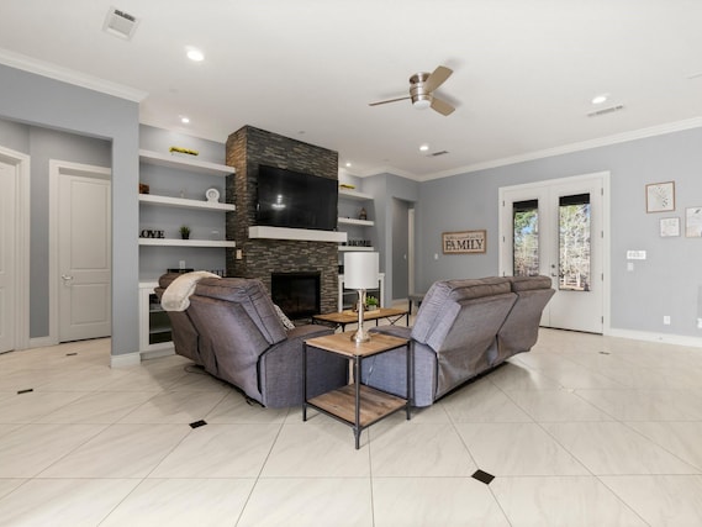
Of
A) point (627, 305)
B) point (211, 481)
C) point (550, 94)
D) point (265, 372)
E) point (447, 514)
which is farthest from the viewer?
point (627, 305)

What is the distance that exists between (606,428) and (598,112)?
3715 millimetres

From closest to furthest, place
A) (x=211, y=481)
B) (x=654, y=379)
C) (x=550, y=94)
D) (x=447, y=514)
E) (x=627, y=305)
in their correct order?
1. (x=447, y=514)
2. (x=211, y=481)
3. (x=654, y=379)
4. (x=550, y=94)
5. (x=627, y=305)

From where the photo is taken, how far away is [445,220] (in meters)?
6.91

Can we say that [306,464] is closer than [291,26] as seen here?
Yes

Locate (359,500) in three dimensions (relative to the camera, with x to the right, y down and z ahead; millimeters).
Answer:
(44, 1092, 1609)

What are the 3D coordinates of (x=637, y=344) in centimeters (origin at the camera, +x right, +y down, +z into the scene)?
(373, 106, 437)

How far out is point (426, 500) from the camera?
62.7 inches

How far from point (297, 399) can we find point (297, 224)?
324cm

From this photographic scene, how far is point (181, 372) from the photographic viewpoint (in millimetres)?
3526

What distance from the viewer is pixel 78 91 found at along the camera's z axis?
11.6 feet

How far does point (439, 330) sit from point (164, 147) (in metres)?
4.49

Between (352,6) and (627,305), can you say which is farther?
(627,305)

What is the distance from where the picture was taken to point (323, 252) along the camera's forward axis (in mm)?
5839

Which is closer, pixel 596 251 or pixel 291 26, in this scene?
pixel 291 26

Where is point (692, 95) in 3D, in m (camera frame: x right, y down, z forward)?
(3.71, -1.82, 3.61)

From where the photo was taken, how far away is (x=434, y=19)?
8.43 feet

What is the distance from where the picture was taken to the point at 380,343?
2319 millimetres

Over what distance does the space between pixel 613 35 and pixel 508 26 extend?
89 cm

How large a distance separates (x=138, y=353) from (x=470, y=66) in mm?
4416

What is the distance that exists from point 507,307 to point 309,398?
171 cm

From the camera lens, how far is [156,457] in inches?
79.0

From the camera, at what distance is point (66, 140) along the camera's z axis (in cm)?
474
